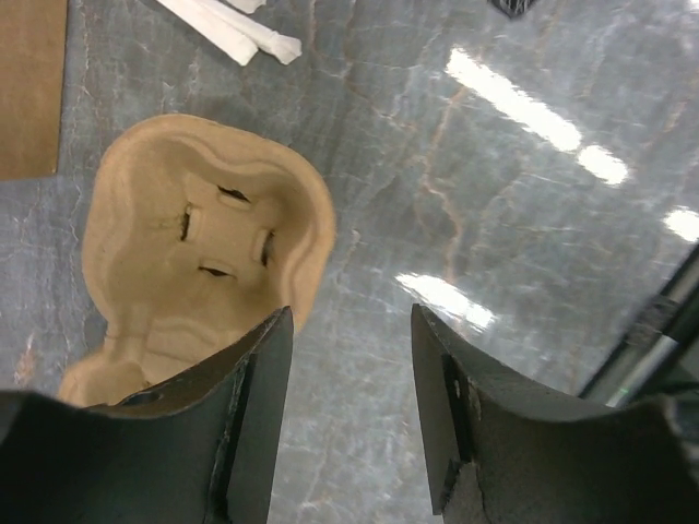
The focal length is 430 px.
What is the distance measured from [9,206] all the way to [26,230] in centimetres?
1.6

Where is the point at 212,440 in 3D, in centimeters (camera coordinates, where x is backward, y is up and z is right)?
(-6.8, -2.8, -2.3)

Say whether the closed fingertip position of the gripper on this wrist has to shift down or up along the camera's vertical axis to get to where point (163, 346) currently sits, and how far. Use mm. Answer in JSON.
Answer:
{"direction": "down", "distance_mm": 20}

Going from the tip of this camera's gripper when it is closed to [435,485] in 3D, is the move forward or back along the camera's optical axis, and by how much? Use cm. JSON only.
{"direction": "back", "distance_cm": 4.4}

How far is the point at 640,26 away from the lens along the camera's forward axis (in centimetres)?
23.8

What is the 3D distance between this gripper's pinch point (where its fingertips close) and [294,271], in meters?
0.057

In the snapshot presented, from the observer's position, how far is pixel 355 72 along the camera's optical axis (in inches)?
9.33

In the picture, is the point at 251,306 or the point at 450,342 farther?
the point at 251,306

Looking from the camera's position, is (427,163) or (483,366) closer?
(483,366)

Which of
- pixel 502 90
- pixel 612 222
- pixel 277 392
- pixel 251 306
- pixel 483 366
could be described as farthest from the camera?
pixel 612 222

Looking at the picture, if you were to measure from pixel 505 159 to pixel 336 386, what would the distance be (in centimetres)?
17.6

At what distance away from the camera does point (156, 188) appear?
0.200 metres

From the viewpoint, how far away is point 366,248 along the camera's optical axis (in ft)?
0.854

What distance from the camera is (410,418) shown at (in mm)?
288

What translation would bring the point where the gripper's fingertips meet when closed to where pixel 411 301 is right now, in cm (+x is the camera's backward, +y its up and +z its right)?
(-12.0, -0.5, 3.6)

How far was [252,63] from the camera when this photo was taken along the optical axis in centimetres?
23.4

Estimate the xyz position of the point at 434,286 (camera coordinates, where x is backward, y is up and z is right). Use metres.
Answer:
(-0.267, -0.014, 0.049)

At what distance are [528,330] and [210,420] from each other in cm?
25.1

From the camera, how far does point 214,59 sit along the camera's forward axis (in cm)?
23.2

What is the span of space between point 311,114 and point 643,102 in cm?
19.4

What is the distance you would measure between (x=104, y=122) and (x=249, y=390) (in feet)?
0.712

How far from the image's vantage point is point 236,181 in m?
0.203

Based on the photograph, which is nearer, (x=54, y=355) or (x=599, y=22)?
(x=599, y=22)

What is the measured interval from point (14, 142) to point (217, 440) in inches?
8.44

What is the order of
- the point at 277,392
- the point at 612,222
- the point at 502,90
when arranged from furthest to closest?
the point at 612,222 > the point at 502,90 > the point at 277,392

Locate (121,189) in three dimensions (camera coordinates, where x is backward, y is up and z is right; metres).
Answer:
(-0.184, 0.032, -0.101)

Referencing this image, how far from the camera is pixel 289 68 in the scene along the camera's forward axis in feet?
0.771
